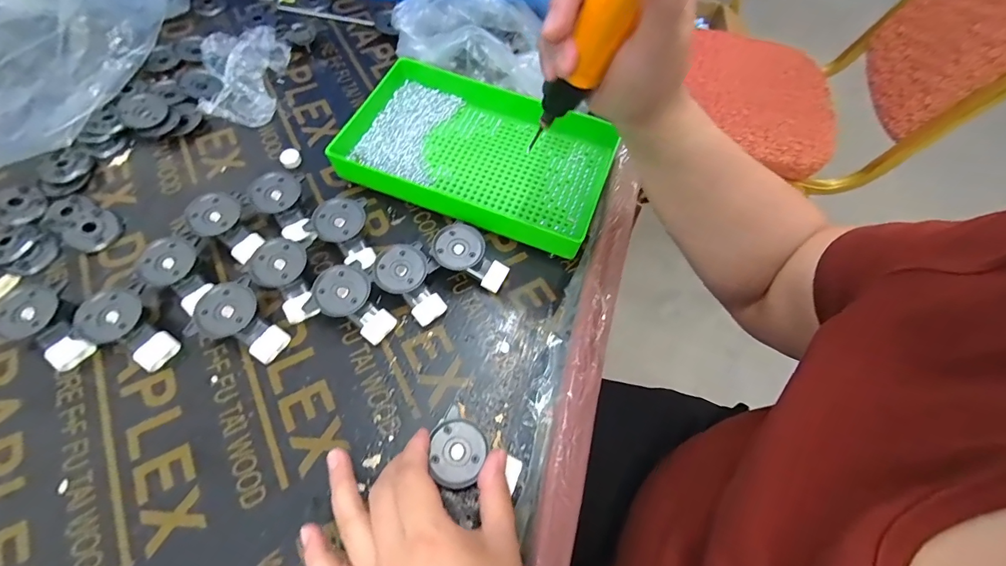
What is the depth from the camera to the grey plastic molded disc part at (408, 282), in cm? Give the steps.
Edge pixels: (383, 251), (445, 312)
Physical span across the line of sight: about 7.2 cm
Span in pixels = sqrt((445 - 383)^2 + (312 - 251)^2) = 87 px
Focal length: about 440 px
Depth = focal length * physical span / span in pixels = 440 * 7.2 / 87 = 36.4 cm
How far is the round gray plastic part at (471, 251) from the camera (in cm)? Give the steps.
Edge pixels: (435, 235), (508, 274)
Physical span across the line of sight: about 7.1 cm
Span in pixels = sqrt((508 - 435)^2 + (274 - 235)^2) = 83 px
Depth = focal length * physical span / span in pixels = 440 * 7.1 / 83 = 37.6 cm
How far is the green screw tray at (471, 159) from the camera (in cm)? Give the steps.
Edge pixels: (356, 110), (599, 200)
Physical span across the line of sight: about 25.3 cm
Span in pixels = sqrt((599 - 356)^2 + (200 - 110)^2) = 259 px
Depth = focal length * physical span / span in pixels = 440 * 25.3 / 259 = 43.0 cm
